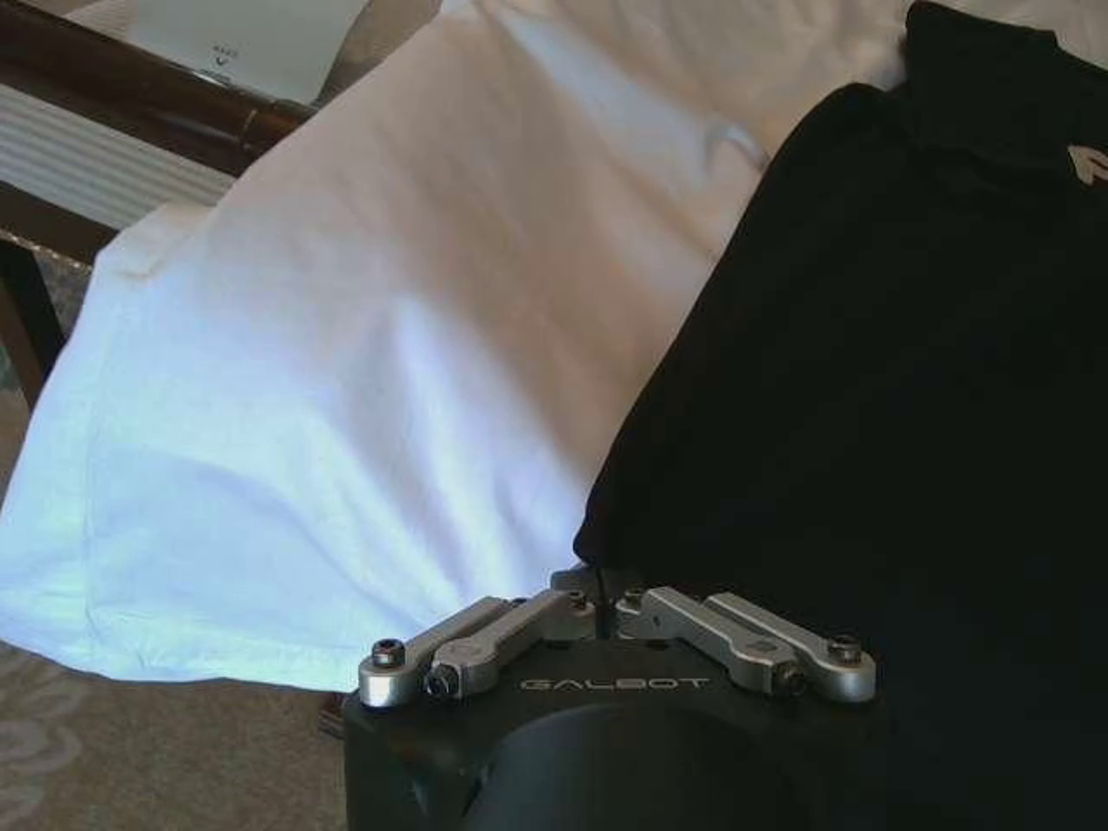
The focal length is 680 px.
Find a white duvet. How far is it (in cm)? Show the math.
Location: (383, 383)
Edges: (242, 178), (616, 428)
Size in the image = sqrt((616 - 242)^2 + (428 - 178)^2) = 450 px
Physical size: about 16.9 cm
Distance = focal length * physical size / size in the image = 680 * 16.9 / 450 = 25.5 cm
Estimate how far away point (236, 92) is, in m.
0.389
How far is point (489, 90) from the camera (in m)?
0.331
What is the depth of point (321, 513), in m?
0.237
